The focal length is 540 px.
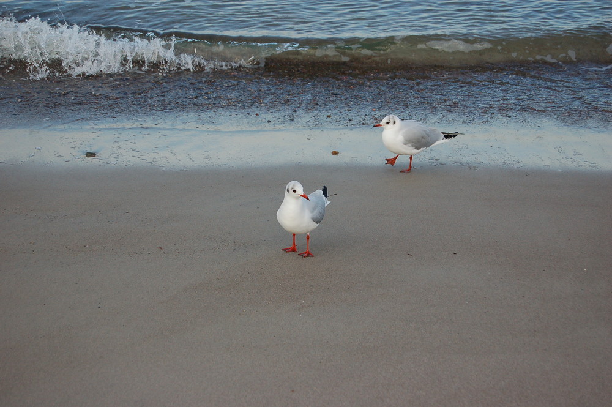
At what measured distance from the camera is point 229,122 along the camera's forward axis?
6.44m

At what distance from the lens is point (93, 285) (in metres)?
3.25

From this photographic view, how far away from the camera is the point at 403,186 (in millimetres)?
4871

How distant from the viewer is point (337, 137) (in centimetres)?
593

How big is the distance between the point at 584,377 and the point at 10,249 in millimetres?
3509

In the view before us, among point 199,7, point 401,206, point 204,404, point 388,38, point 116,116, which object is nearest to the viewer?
point 204,404

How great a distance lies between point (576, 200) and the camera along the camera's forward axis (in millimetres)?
4469

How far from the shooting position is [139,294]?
10.4ft

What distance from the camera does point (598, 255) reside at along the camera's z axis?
3.63 metres

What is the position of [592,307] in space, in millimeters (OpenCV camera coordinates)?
(1639, 595, 3084)

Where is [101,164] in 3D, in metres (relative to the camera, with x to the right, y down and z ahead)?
(-1.92, -0.37, 5.07)

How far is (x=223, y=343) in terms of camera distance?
2.79 metres

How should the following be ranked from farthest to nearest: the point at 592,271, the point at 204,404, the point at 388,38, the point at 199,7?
the point at 199,7, the point at 388,38, the point at 592,271, the point at 204,404

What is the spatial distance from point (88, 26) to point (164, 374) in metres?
10.1

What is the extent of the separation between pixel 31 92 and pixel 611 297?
7456mm

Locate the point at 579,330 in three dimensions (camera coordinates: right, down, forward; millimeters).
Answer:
(1469, 681, 2900)

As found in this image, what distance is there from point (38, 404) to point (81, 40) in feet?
28.2

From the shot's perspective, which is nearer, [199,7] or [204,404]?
[204,404]

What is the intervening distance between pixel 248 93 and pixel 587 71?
554cm

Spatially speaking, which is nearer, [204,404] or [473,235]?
[204,404]

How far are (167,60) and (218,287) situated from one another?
6927 mm

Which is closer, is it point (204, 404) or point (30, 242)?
point (204, 404)

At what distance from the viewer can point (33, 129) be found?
5984 millimetres
